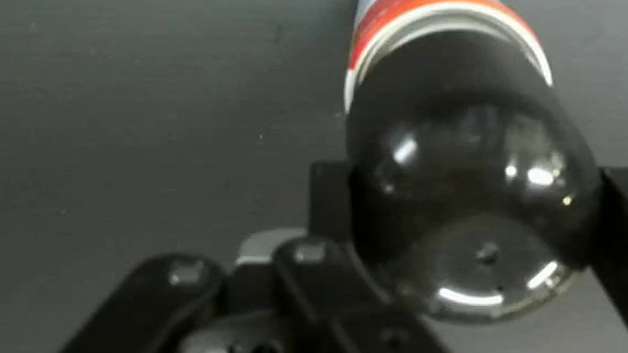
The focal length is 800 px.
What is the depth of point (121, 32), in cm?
34.6
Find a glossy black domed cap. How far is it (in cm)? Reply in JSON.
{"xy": [473, 174], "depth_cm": 14.7}
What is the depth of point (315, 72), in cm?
34.8
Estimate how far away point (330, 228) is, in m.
0.134
